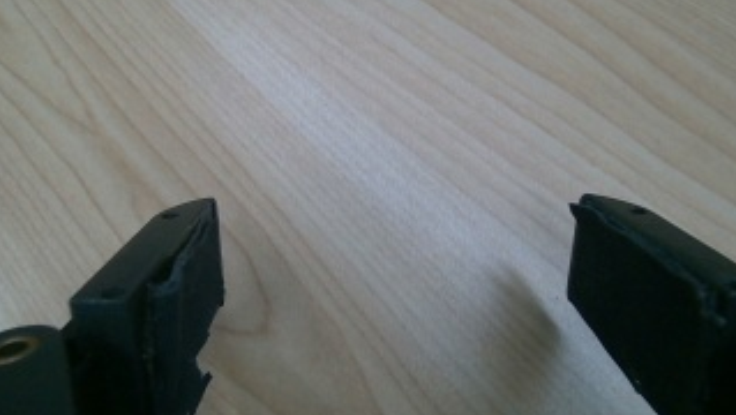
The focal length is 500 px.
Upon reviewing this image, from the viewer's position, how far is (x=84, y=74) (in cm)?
12.8

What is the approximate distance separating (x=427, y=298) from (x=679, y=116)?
0.289 ft

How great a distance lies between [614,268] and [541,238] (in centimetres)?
3.9

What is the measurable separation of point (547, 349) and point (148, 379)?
0.081 m

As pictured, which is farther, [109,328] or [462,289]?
[462,289]

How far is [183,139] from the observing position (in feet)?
0.403

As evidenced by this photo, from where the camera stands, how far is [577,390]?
0.107m

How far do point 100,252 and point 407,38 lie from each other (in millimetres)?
97

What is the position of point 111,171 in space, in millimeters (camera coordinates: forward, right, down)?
(118, -61, -9)

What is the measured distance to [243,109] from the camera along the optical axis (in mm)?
128

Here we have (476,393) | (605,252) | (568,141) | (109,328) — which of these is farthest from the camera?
(568,141)

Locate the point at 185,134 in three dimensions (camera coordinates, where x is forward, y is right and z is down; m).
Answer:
(0.123, -0.045, -0.018)

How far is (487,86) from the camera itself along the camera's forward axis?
13.6cm

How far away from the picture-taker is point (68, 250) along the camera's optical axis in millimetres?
110

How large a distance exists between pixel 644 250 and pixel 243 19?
0.381ft

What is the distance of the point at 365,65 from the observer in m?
0.136

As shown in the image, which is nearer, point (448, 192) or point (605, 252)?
point (605, 252)

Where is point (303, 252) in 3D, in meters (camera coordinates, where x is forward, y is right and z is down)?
(0.114, -0.015, 0.010)

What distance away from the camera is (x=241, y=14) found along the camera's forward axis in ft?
0.459

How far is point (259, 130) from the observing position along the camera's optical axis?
12.6 cm

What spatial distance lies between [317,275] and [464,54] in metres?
0.075

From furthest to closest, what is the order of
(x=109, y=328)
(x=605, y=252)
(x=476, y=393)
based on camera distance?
(x=476, y=393), (x=605, y=252), (x=109, y=328)

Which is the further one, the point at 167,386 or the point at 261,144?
the point at 261,144
